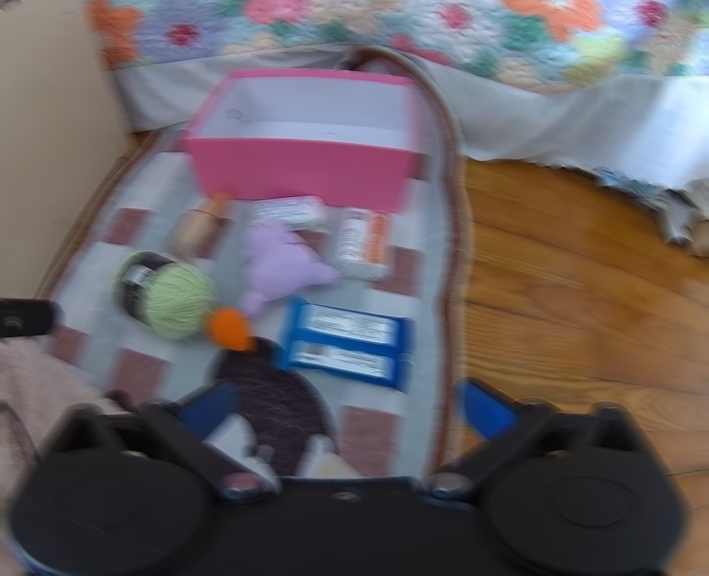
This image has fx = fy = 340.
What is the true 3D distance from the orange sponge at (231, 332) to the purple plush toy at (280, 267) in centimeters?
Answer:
About 8.6 cm
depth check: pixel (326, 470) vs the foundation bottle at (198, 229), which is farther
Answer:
The foundation bottle at (198, 229)
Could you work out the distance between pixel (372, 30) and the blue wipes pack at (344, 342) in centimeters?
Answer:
About 48.0 cm
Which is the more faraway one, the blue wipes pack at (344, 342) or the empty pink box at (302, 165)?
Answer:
The empty pink box
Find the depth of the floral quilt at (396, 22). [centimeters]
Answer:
About 41.0 cm
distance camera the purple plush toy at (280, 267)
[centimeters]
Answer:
About 36.6 cm
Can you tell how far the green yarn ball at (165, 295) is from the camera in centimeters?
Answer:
About 30.0 cm
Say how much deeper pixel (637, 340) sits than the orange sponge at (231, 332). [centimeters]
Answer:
About 6.6 cm
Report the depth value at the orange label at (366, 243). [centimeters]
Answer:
About 39.7 cm
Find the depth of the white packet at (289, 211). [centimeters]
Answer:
About 42.6 cm
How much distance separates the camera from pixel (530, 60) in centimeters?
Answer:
About 36.5 cm
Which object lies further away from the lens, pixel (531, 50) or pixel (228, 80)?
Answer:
Pixel (228, 80)
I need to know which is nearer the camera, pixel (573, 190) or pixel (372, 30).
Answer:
Pixel (372, 30)
